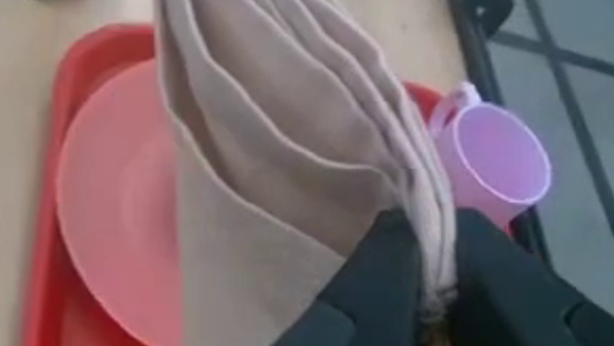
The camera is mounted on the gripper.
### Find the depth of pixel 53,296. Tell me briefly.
Pixel 53,296 sits 38.7cm from the camera.

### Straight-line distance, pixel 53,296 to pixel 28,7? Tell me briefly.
Pixel 53,296 and pixel 28,7 are 22.1cm apart.

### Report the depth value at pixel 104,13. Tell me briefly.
The range from the camera to pixel 104,13 is 51.7cm.

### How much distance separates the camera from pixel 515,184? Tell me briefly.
From the viewpoint of this photo, pixel 515,184 is 50.4cm away.

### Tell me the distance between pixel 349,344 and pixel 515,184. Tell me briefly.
The direct distance between pixel 349,344 and pixel 515,184 works out to 46.4cm.

